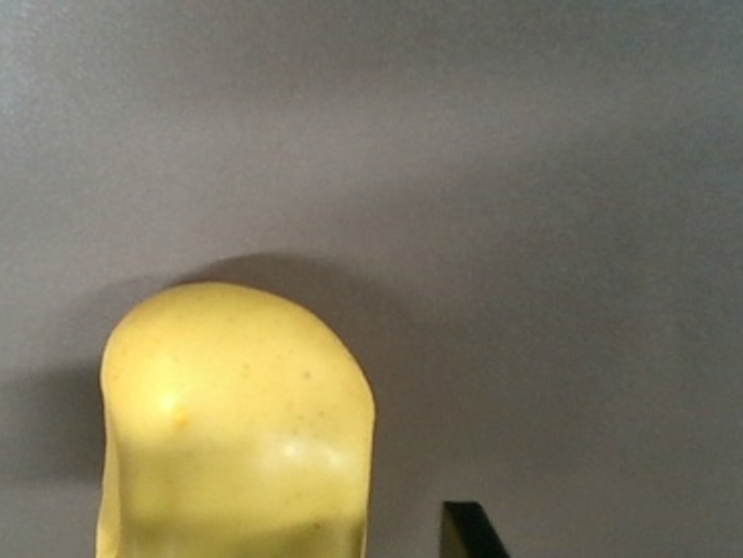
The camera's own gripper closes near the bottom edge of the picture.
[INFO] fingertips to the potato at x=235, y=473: 0.032 m.
